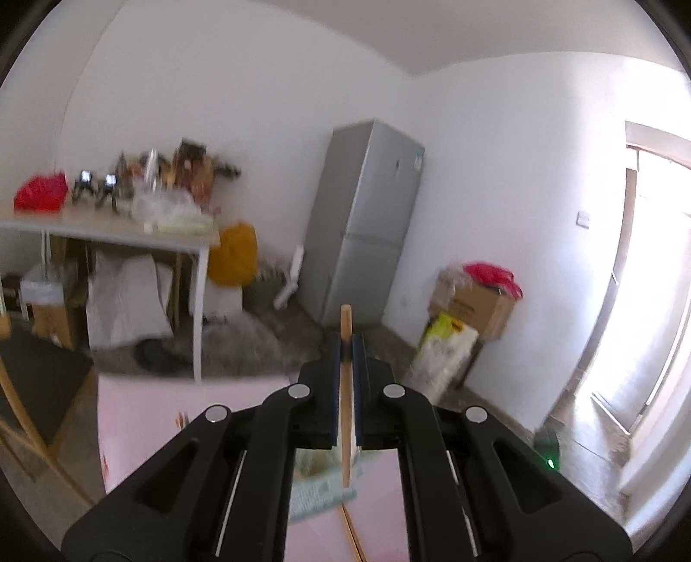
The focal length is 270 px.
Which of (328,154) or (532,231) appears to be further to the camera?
(328,154)

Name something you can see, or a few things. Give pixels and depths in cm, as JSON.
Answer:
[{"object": "grey fridge", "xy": [366, 225], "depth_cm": 194.0}]

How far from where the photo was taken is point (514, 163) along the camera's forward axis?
58.89 inches

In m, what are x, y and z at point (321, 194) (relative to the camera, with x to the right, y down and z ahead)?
(-0.222, -0.683, 2.181)

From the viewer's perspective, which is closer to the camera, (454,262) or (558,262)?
(558,262)

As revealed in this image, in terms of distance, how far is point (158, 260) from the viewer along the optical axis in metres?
1.290

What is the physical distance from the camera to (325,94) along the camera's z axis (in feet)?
6.506

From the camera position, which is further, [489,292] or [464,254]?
[464,254]

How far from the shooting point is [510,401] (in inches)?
54.24

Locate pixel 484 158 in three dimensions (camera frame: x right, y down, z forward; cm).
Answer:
(104.2, -88.3, 168.6)

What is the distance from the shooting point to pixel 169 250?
4.645 feet

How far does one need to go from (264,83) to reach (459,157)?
171.5 cm

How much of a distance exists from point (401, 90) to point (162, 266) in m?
2.761

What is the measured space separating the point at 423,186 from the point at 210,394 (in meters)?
2.181

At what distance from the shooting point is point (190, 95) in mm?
1427

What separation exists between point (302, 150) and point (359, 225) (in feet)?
2.838

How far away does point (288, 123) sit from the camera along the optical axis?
192.5cm

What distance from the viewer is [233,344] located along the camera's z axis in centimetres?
127.9
